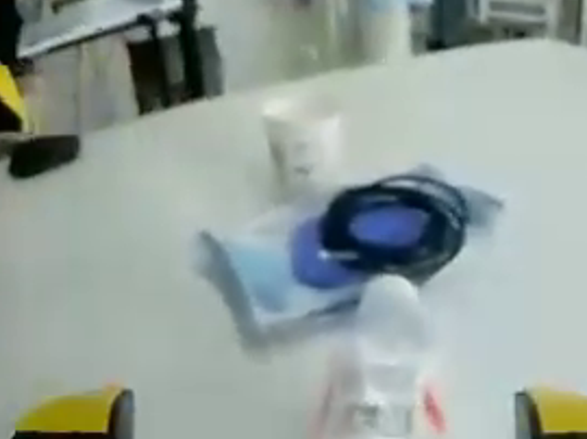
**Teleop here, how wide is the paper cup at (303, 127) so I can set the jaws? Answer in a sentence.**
The paper cup at (303, 127) measures 5.9 centimetres across.

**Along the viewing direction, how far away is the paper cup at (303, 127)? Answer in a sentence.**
Looking through the camera, the paper cup at (303, 127) is about 36.2 centimetres away.

